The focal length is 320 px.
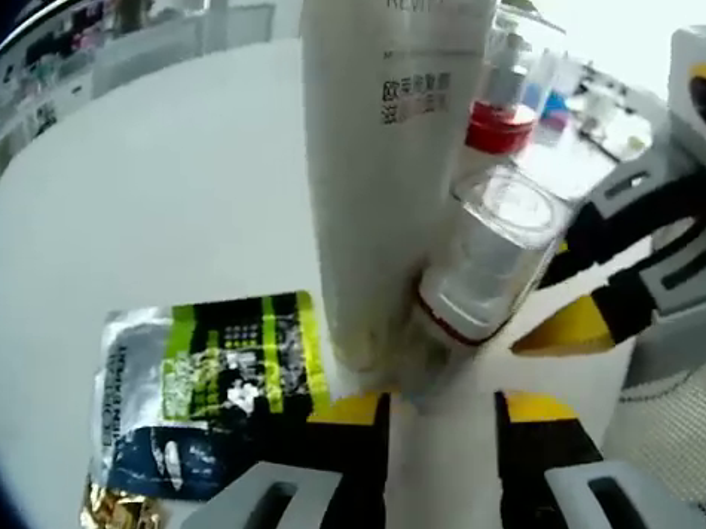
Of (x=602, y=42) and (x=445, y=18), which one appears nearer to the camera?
(x=445, y=18)

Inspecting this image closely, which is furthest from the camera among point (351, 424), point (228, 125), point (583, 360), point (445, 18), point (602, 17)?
point (602, 17)

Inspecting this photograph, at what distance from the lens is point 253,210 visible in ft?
0.820

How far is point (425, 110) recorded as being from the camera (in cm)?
5.8

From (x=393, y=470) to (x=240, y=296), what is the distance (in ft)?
0.440

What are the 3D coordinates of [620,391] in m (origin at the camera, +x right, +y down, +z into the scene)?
(0.169, 0.088, 0.139)

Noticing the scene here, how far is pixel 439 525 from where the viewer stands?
106 mm

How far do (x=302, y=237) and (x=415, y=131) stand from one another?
0.583 feet

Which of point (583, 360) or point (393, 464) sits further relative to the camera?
point (583, 360)

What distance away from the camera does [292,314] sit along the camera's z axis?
0.606 ft

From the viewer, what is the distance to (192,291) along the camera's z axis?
0.194 m

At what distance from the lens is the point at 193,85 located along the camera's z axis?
0.519 meters

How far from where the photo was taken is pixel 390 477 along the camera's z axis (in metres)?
0.124

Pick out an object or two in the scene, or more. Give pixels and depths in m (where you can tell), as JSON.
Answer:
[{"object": "upright white tube", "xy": [388, 118], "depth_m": 0.055}, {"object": "white table", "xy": [150, 190]}]

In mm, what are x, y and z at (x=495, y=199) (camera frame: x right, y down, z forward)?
(33, -15, 67)

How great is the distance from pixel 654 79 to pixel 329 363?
2184 millimetres

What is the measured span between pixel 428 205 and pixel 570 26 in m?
2.199

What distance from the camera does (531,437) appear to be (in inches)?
2.39
